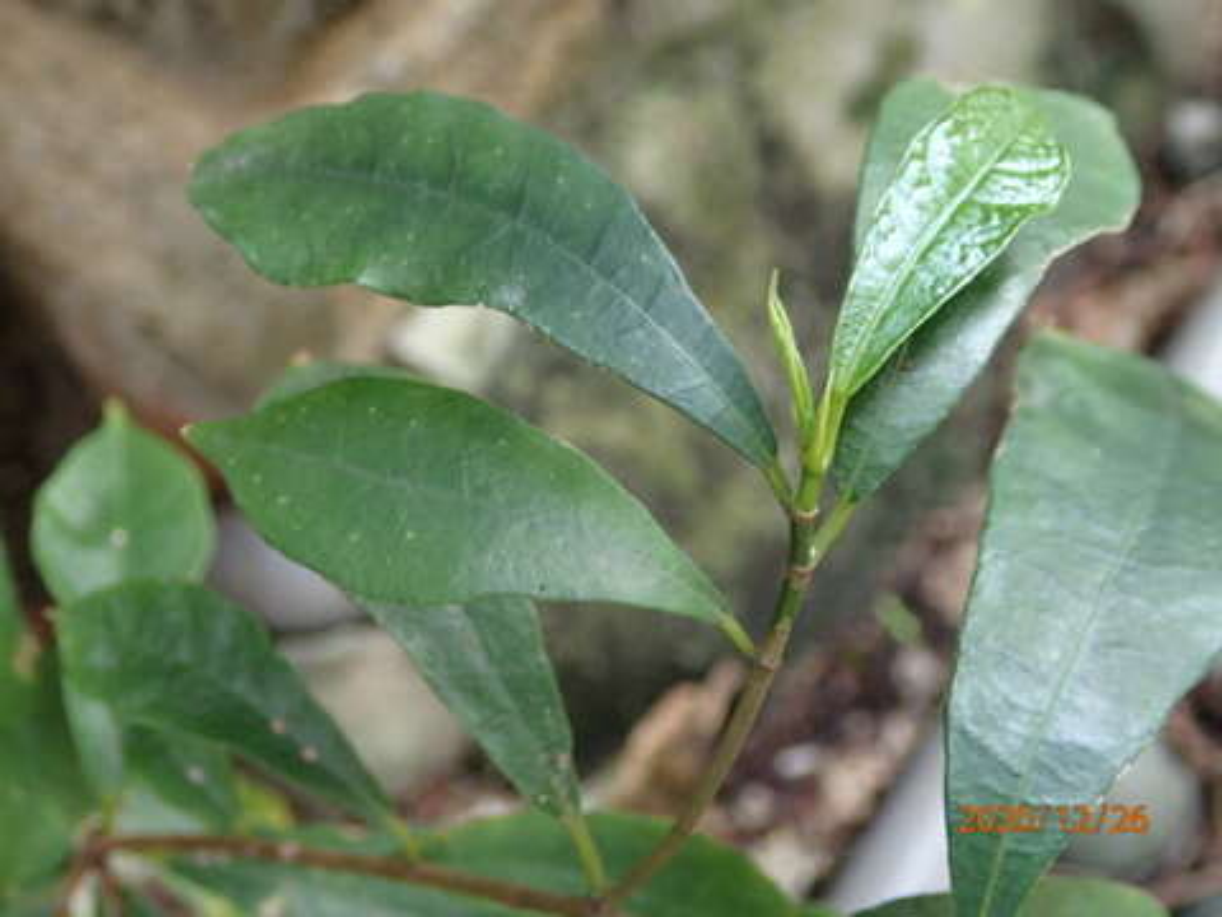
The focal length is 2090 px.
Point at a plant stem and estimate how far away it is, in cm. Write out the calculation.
Pixel: (752, 689)
Edges: (619, 902), (838, 505)
Size in the image = √((838 - 619)² + (902 - 505)²) = 453 px
True size ≈ 5.9 cm
Depth = focal length · true size / size in the image = 2090 · 5.9 / 453 = 27.2 cm
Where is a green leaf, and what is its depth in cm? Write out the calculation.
Pixel: (477, 240)
Edges: (232, 138), (772, 434)
Size in the image = √((772 - 232)² + (434 - 138)²) = 616 px
True size ≈ 8.4 cm
Depth = focal length · true size / size in the image = 2090 · 8.4 / 616 = 28.5 cm
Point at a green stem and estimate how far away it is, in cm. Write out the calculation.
Pixel: (586, 852)
Edges: (574, 811), (602, 892)
Size in the image = √((602 - 574)² + (892 - 811)²) = 86 px
True size ≈ 1.3 cm
Depth = focal length · true size / size in the image = 2090 · 1.3 / 86 = 31.6 cm
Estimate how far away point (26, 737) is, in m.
0.413
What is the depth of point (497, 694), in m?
0.321
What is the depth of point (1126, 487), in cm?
28.1
